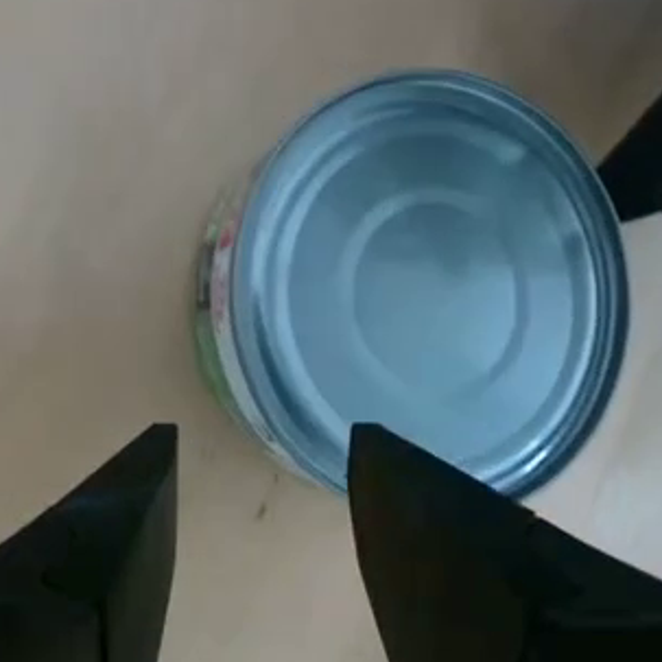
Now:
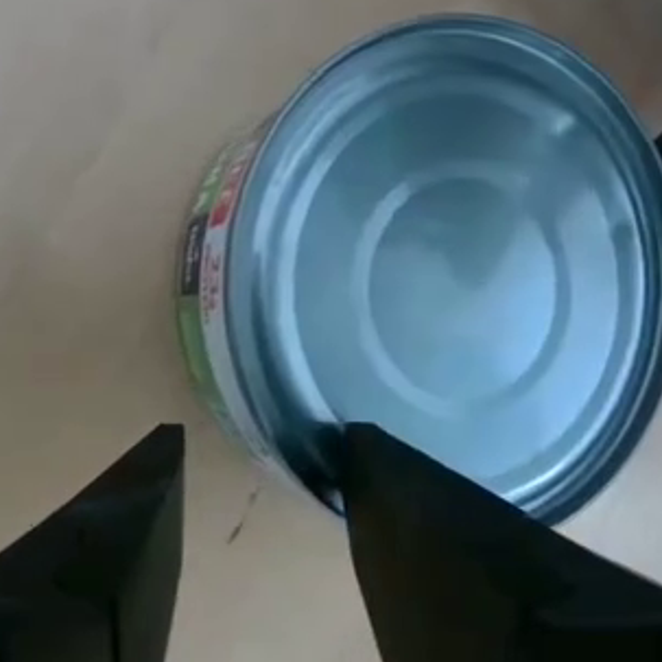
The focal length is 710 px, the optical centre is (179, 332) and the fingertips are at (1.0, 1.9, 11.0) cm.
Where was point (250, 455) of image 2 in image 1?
[265, 448]
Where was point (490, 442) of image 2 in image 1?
[468, 426]
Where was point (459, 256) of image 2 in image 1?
[431, 267]
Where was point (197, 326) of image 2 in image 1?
[211, 336]
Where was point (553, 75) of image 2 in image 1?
[504, 115]
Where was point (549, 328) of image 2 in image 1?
[513, 325]
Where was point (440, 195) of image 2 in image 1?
[412, 217]
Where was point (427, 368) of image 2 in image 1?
[410, 363]
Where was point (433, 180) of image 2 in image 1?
[406, 204]
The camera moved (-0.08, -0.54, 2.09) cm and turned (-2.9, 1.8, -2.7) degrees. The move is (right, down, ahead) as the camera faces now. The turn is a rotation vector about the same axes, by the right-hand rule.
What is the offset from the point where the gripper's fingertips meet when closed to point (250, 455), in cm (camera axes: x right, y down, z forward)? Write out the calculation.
Match in image 1: (265, 448)
Lens distortion: small
With the camera's turn undone = (265, 448) rotated by (2.9, -1.8, 2.7) degrees = (237, 414)
Shift in y = 414 - 455 = -41 px
Pixels from centre = 414 - 332 = 82 px
Depth = (focal length × move down - pixels from centre × move ahead) / shift = (710 × (-0.54) - 82 × 2.09) / (-41) = (-383.4 - 171.38) / (-41) = -554.78 / (-41) = 13.5 cm
Right of the camera = (x - centre x) × depth / focal length = (250 - 179) × 13.5 / 710 = 1.4 cm
Down from the camera = (y - centre y) × depth / focal length = (455 - 332) × 13.5 / 710 = 2.3 cm
From the fingertips = (right, down, depth) - fingertips = (1.4, 2.3, 13.5) - (1.0, 1.9, 11.0) = (0.4, 0.4, 2.5) cm
Would the fingertips close on that exact spot? no
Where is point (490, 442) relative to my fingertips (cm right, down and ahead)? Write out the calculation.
Match in image 1: (468, 426)
Lens distortion: small
With the camera's turn undone = (468, 426) rotated by (2.9, -1.8, 2.7) degrees = (437, 401)
Shift in x = 437 - 490 = -53 px
Pixels from centre = 437 - 179 = 258 px
Depth = (focal length × move right - pixels from centre × move ahead) / shift = (710 × (-0.08) - 258 × 2.09) / (-53) = (-56.8 - 539.22) / (-53) = -596.02 / (-53) = 11.2 cm
Right of the camera = (x - centre x) × depth / focal length = (490 - 179) × 11.2 / 710 = 4.9 cm
Down from the camera = (y - centre y) × depth / focal length = (442 - 332) × 11.2 / 710 = 1.7 cm
From the fingertips = (right, down, depth) - fingertips = (4.9, 1.7, 11.2) - (1.0, 1.9, 11.0) = (3.9, -0.2, 0.2) cm
Would the fingertips close on that exact spot? maybe
